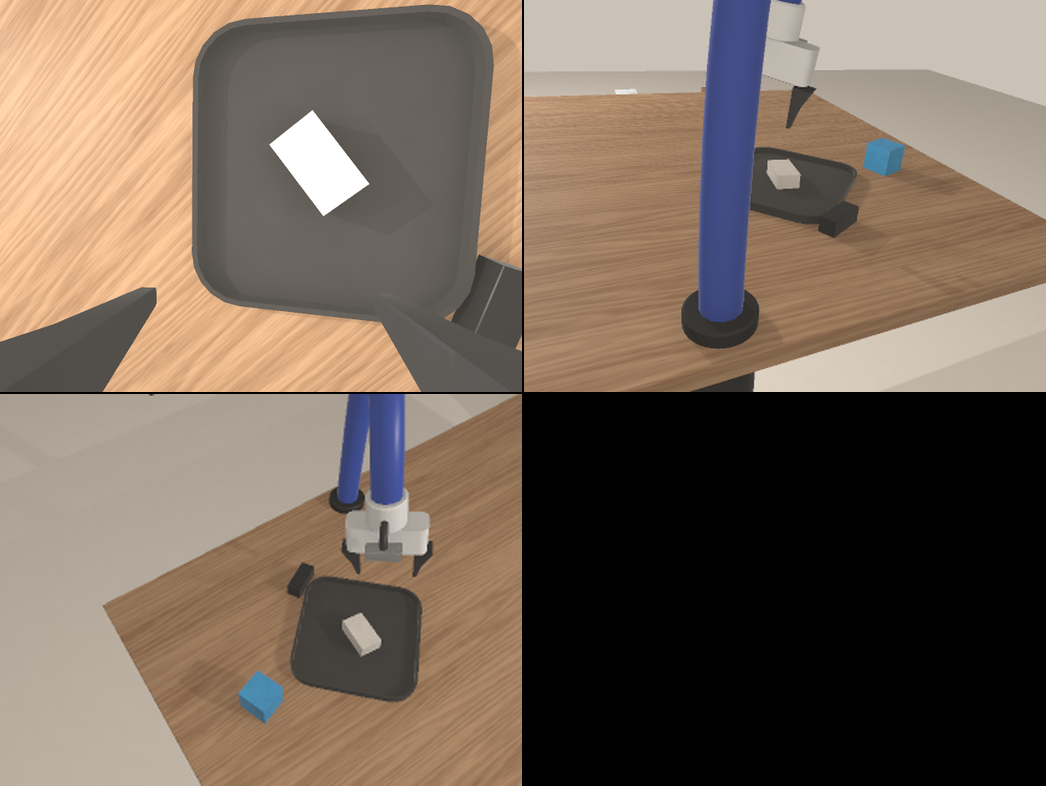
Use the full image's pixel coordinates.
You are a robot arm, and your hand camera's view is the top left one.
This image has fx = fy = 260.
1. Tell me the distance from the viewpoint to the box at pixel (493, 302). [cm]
20.2
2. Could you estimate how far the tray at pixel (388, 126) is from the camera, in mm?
231
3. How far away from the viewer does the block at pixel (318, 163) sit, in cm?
21.5
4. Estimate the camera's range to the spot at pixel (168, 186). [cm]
27.4
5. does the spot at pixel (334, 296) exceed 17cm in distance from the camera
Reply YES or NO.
YES
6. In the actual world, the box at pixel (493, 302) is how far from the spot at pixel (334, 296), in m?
0.121
